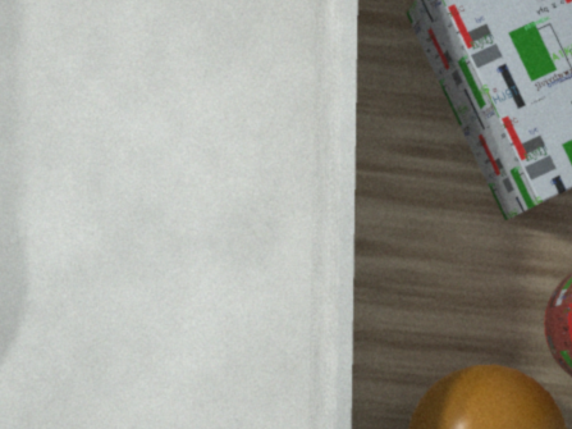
From the viewpoint of this photo, the spot at x=370, y=208 is 90.7 cm away.
From the viewpoint of this photo, the spot at x=243, y=174 is 90.0 cm away.
From the viewpoint of this photo, the spot at x=173, y=1 is 90.7 cm away.
From the viewpoint of this photo, the box at x=522, y=74 is 84.2 cm away.
From the viewpoint of this photo, the spot at x=73, y=65 is 89.8 cm away.
From the viewpoint of this photo, the spot at x=271, y=101 is 90.5 cm away.
Along the camera's viewing axis, the spot at x=156, y=101 is 90.0 cm out.
